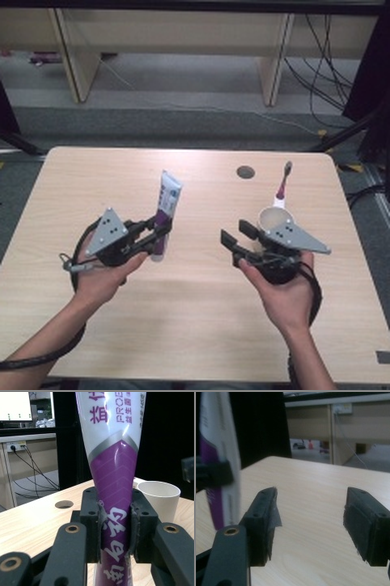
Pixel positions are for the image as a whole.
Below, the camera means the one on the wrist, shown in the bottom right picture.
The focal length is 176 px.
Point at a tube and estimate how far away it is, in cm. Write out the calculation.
Pixel: (218, 456)
Opposite edges: (203, 462), (239, 456)
Apparent size = sqrt((239 - 203)^2 + (462 - 456)^2) = 36 px
True size: about 3.4 cm
Distance = focal length * true size / apparent size = 176 * 3.4 / 36 = 16.6 cm
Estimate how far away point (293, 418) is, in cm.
185.5
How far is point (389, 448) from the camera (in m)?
2.195
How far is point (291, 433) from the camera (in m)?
1.976
